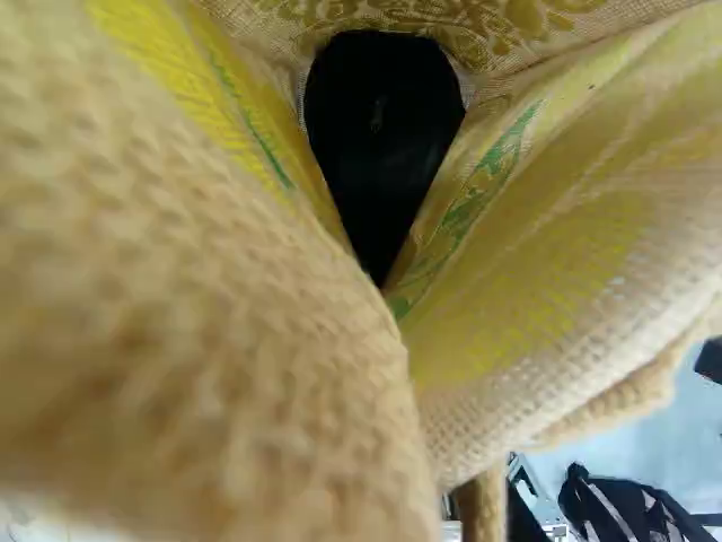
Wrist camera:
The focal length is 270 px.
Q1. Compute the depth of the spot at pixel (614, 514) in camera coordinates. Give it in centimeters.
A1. It's 90.3 centimeters away.

